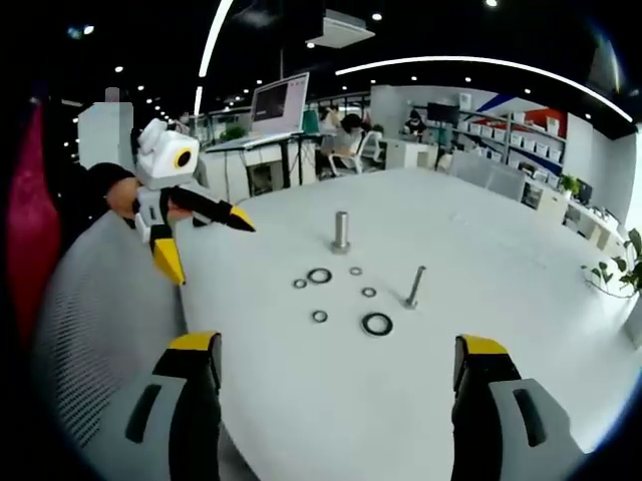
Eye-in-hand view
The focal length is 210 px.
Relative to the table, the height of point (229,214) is 8 centimetres.
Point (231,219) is 8 centimetres above the table.
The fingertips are 7 centimetres off the table.
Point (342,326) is 0 centimetres above the table.
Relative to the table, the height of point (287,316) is 0 centimetres.
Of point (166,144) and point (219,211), point (166,144) is higher.
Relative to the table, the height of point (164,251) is 10 centimetres.
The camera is 19 centimetres above the table.
